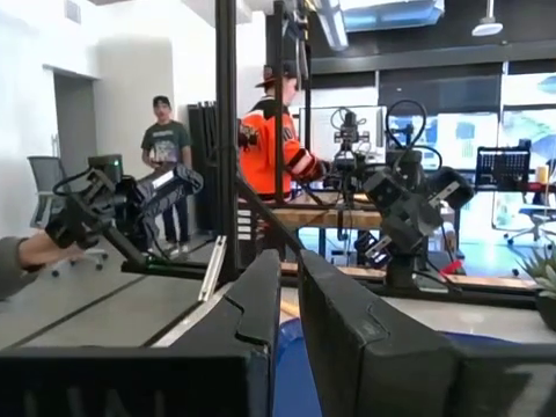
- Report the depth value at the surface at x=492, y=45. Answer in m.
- 4.003 m
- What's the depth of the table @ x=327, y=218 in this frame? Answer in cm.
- 175.1 cm
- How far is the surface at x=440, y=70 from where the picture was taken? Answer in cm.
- 415.4 cm
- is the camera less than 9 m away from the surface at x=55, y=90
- yes
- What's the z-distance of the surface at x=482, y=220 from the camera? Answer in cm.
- 415.2 cm
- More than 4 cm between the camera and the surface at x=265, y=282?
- yes
